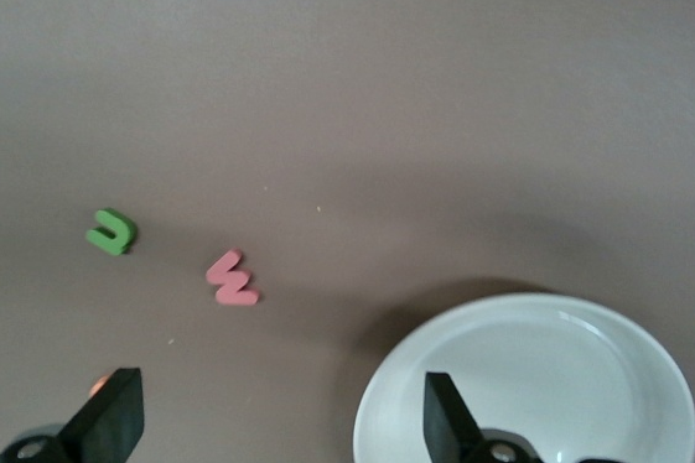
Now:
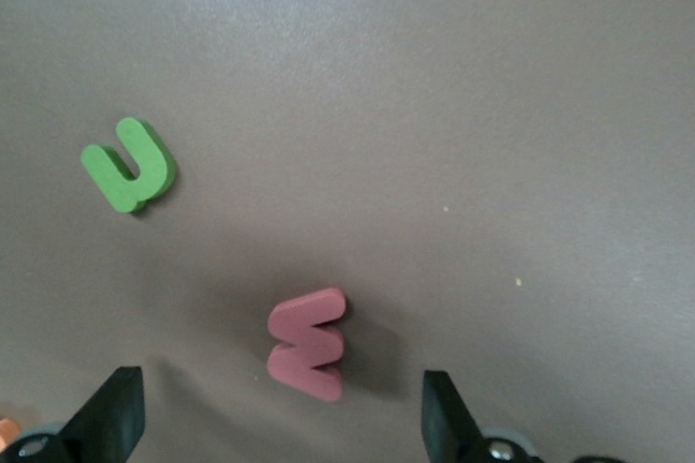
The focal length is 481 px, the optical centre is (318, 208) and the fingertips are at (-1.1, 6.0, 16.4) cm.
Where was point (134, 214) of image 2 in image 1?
[123, 253]
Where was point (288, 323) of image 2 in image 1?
[216, 274]
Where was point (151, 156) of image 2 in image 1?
[118, 224]
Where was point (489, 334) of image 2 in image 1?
[318, 240]
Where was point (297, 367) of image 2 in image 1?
[230, 294]
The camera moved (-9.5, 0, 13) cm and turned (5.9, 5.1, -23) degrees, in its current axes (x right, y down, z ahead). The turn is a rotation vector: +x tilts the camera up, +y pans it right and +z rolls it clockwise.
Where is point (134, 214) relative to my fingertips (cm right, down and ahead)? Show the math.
Match in image 1: (123, 253)
Lens distortion: small
Corrected for the turn = (123, 253) rotated by (-5.9, -5.1, 23) degrees = (58, 212)
Disparity in x = 58 - 134 = -76 px
Pixels from centre = 58 - 318 = -260 px
Depth = (focal length * move right - pixels from centre * move ahead) / disparity = (481 * (-9.5) - (-260) * 13) / (-76) = (-4569.5 - (-3380)) / (-76) = -1189.5 / (-76) = 15.7 cm
Right of the camera = (x - centre x) * depth / focal length = (134 - 318) * 15.7 / 481 = -6.0 cm
Down from the camera = (y - centre y) * depth / focal length = (214 - 208) * 15.7 / 481 = 0.2 cm
Offset = (right, down, depth) - fingertips = (-6.0, 0.2, 15.7) - (-1.1, 6.0, 16.4) = (-4.9, -5.8, -0.7) cm
Between the fingers? no
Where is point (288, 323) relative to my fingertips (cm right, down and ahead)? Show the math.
Match in image 1: (216, 274)
Lens distortion: small
Corrected for the turn = (216, 274) rotated by (-5.9, -5.1, 23) degrees = (141, 270)
Disparity in x = 141 - 288 = -147 px
Pixels from centre = 141 - 318 = -177 px
Depth = (focal length * move right - pixels from centre * move ahead) / disparity = (481 * (-9.5) - (-177) * 13) / (-147) = (-4569.5 - (-2301)) / (-147) = -2268.5 / (-147) = 15.4 cm
Right of the camera = (x - centre x) * depth / focal length = (288 - 318) * 15.4 / 481 = -1.0 cm
Down from the camera = (y - centre y) * depth / focal length = (323 - 208) * 15.4 / 481 = 3.7 cm
Offset = (right, down, depth) - fingertips = (-1.0, 3.7, 15.4) - (-1.1, 6.0, 16.4) = (0.1, -2.3, -1.0) cm
Between the fingers? no
